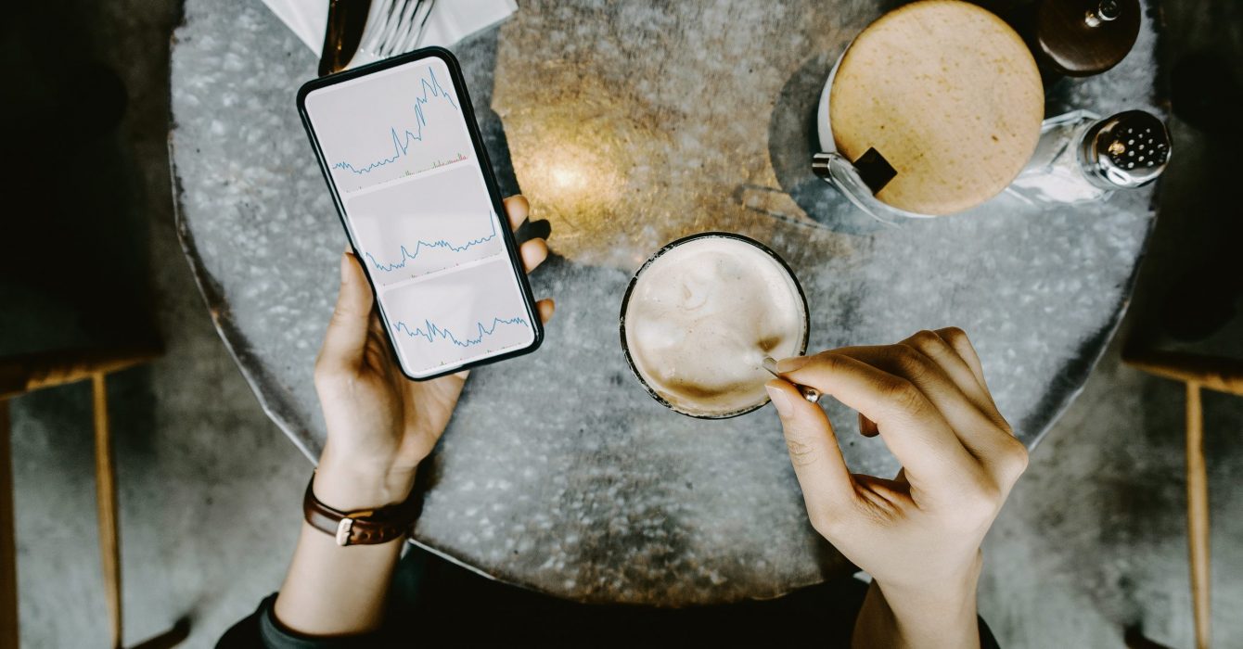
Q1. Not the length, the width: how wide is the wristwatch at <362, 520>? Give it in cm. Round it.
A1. 2 cm

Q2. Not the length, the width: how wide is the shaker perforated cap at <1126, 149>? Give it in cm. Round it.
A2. 4 cm

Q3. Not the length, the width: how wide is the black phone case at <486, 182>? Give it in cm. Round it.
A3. 7 cm

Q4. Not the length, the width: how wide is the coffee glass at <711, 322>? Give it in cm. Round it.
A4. 9 cm

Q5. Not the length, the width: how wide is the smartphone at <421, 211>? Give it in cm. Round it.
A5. 7 cm

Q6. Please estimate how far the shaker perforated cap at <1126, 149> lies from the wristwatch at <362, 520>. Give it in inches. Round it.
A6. 16 in

